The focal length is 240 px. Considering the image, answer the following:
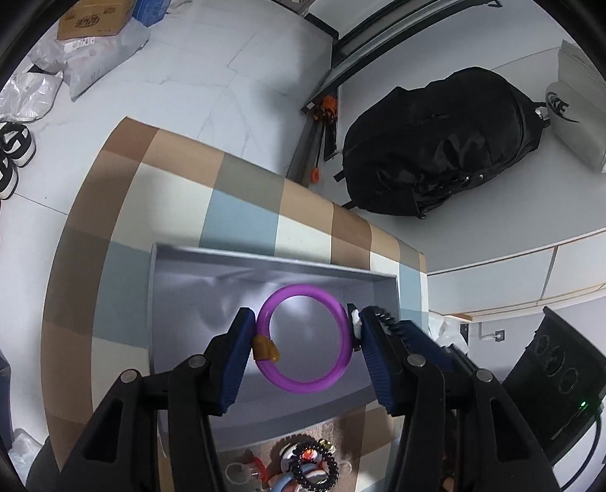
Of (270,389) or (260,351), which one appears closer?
(260,351)

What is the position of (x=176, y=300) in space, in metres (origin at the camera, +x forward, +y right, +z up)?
(0.140, -0.083, -0.035)

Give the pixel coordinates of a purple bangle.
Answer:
(306, 374)

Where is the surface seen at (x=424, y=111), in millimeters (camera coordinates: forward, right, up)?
(379, 237, 269)

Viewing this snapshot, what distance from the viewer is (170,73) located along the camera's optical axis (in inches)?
23.52

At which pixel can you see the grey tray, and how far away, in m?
(266, 263), 0.128 m

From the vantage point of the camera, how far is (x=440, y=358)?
0.439 feet

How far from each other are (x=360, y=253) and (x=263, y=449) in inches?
8.74

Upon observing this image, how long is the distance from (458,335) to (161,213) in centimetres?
167.7

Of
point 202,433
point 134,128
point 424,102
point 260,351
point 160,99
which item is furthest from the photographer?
point 160,99

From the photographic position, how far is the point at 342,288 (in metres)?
0.22

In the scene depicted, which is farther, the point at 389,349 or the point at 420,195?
the point at 420,195

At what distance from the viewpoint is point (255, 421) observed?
0.11 m

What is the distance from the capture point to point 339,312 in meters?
0.12

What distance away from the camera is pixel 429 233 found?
485 mm

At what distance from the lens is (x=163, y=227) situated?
147mm

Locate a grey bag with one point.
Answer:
[584, 118]

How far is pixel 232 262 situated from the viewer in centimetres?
12.2

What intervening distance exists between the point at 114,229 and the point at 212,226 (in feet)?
0.24

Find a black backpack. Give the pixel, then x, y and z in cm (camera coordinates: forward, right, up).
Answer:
(435, 146), at (34.9, 22.9, 17.6)

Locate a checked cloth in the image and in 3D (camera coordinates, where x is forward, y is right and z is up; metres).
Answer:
(243, 200), at (0.193, -0.049, 0.037)

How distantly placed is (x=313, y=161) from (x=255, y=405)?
0.86m
